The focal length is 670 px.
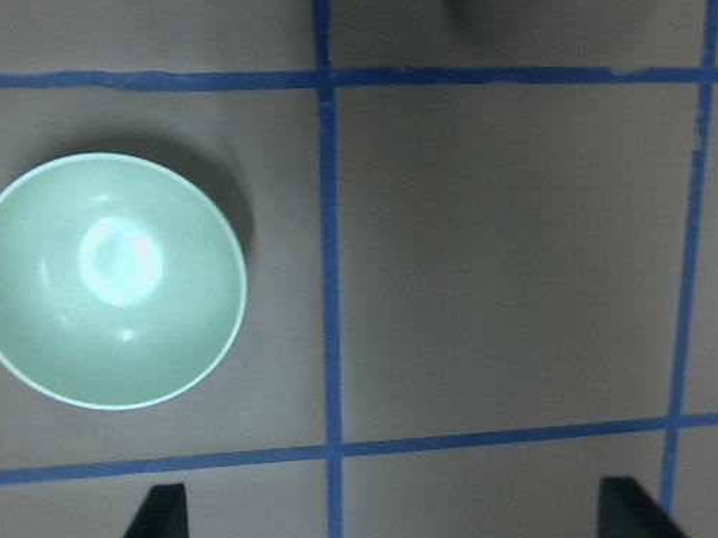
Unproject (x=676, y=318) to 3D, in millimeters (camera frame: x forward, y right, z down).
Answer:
(464, 215, 33)

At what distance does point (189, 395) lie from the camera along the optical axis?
41.7 cm

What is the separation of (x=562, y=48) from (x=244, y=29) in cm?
18.8

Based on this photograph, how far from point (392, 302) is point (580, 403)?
0.154m

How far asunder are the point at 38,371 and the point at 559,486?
349mm

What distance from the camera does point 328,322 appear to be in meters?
0.421

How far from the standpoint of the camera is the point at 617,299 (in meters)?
0.452

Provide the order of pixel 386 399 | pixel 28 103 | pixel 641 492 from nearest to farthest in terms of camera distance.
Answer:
pixel 641 492 → pixel 28 103 → pixel 386 399

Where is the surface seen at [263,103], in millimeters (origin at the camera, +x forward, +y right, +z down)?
(382, -55, -95)

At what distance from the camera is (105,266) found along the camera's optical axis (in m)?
0.381

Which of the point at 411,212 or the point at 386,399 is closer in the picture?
the point at 411,212

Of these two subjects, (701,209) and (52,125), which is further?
(701,209)

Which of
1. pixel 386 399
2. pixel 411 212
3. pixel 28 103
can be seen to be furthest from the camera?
pixel 386 399

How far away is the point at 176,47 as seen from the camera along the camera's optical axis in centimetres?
36.6

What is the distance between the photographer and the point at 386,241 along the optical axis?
41.5cm

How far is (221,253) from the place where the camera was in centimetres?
36.1

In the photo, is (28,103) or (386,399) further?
(386,399)

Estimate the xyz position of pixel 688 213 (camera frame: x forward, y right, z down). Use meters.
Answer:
(0.446, 0.215, -0.036)

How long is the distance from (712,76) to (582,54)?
0.089 metres

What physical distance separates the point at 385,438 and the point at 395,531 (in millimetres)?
71

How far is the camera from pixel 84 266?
14.90 inches

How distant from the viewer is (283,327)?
41.7 centimetres

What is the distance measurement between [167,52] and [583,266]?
11.33 inches
